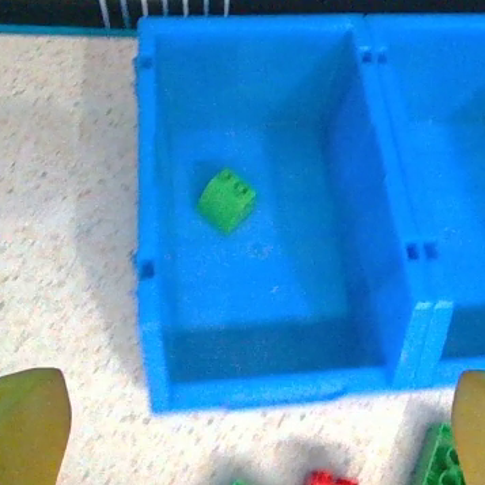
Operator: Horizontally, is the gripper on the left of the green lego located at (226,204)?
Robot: nope
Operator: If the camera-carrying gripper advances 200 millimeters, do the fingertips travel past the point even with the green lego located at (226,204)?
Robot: nope
